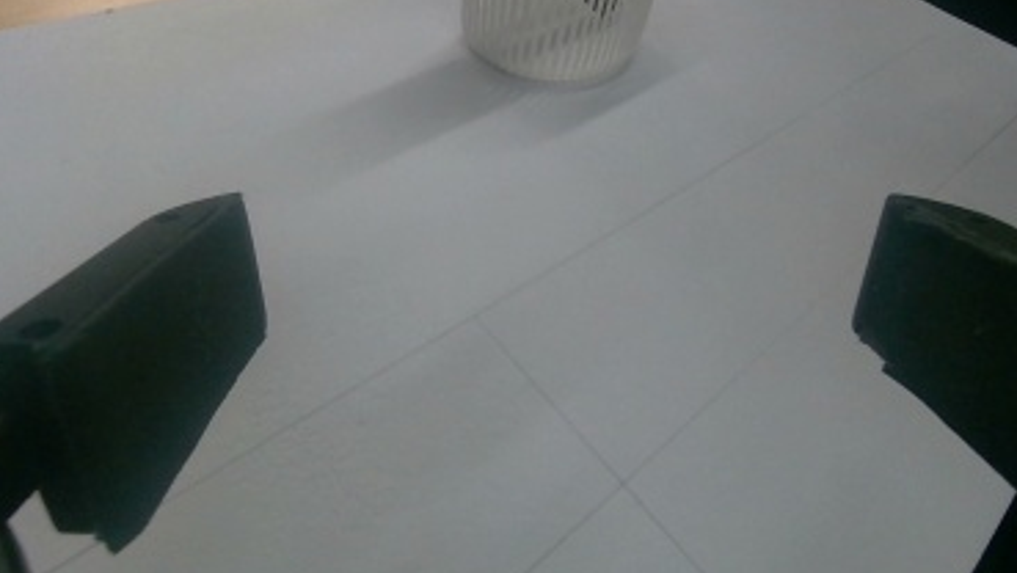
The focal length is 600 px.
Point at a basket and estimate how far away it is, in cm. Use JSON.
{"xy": [566, 4], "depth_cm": 32.6}
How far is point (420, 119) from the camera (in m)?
0.34
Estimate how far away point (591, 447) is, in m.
0.23
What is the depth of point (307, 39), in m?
0.37
